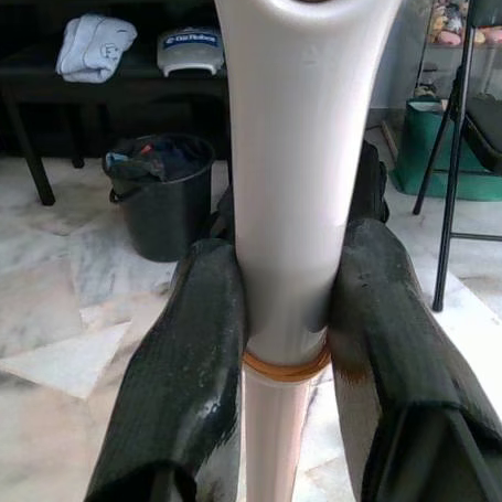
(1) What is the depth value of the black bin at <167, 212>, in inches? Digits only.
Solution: 41.6
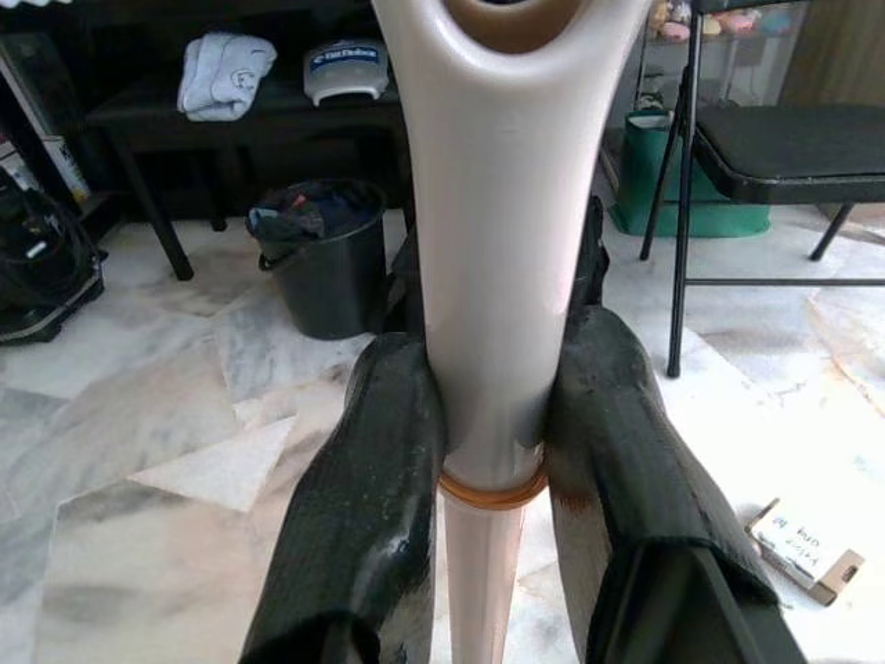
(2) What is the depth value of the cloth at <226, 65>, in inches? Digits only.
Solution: 42.4
